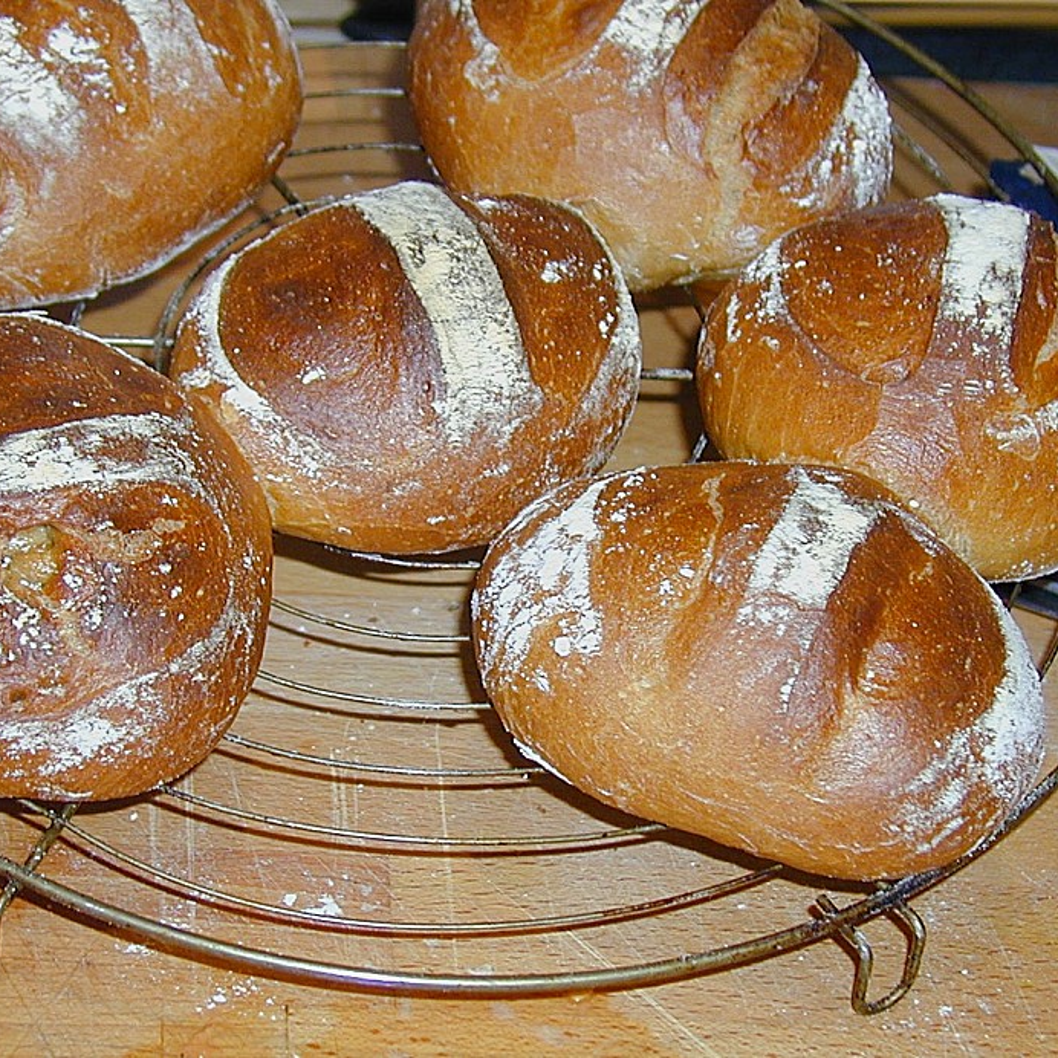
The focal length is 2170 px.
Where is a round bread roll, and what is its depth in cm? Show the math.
Location: (762, 664)
Edge pixels: (482, 572), (1041, 756)
Apparent size = sqrt((1041 - 482)^2 + (756 - 572)^2) = 589 px
Actual size ≈ 11.9 cm
Distance from the camera = focal length * actual size / apparent size = 2170 * 11.9 / 589 = 43.8 cm
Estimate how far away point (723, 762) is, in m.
0.429
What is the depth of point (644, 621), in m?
0.440
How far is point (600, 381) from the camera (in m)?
0.497
